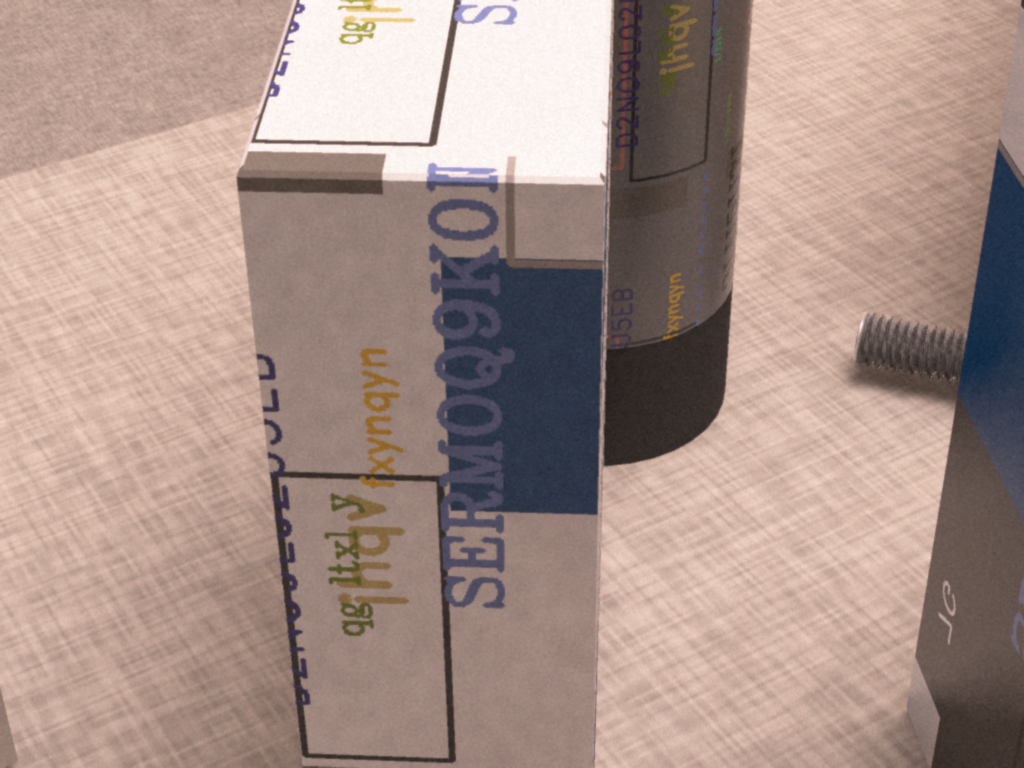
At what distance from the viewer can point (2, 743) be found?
0.443 meters

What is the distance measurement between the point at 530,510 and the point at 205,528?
0.700 ft

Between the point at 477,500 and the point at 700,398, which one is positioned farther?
the point at 700,398

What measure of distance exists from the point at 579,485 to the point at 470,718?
59mm

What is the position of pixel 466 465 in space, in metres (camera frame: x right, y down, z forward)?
(-0.007, 0.013, 0.314)

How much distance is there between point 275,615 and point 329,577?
0.530 ft

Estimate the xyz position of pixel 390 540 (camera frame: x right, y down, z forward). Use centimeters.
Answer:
(-2.0, 2.6, 32.5)

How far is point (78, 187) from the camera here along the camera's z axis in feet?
2.139

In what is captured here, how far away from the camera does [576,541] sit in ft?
1.058

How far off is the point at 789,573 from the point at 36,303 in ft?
0.823

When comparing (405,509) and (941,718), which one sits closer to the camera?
(405,509)

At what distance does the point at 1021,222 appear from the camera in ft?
1.172

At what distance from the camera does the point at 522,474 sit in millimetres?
314

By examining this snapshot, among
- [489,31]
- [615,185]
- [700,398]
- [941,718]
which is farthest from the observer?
[700,398]

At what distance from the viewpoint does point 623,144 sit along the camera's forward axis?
1.546ft

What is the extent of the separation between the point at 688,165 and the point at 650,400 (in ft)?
0.235

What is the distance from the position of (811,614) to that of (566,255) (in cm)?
22.2

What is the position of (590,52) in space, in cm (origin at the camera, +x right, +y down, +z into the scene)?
(1.3, -5.3, 31.1)

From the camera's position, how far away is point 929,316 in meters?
0.587

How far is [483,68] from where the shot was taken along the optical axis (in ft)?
1.007

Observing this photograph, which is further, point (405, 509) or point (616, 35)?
point (616, 35)

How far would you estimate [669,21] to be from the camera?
0.454 metres

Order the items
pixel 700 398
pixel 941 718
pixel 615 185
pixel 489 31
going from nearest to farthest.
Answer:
pixel 489 31, pixel 941 718, pixel 615 185, pixel 700 398
